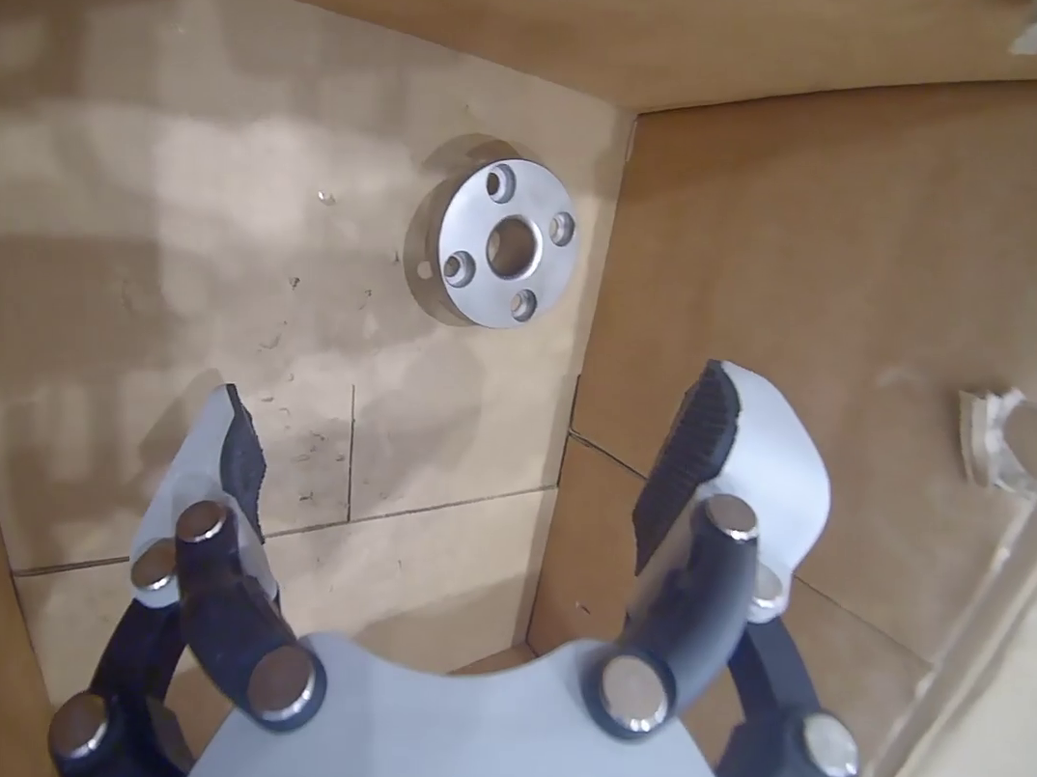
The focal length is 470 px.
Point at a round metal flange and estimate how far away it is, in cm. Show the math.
Location: (508, 234)
Opposite edges: (486, 326), (527, 161)
Apparent size = sqrt((527 - 486)**2 + (326 - 161)**2) = 170 px
True size ~ 5.7 cm
Depth = focal length * true size / apparent size = 470 * 5.7 / 170 = 15.8 cm
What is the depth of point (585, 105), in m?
0.183
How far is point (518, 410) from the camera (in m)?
0.219
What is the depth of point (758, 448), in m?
0.083
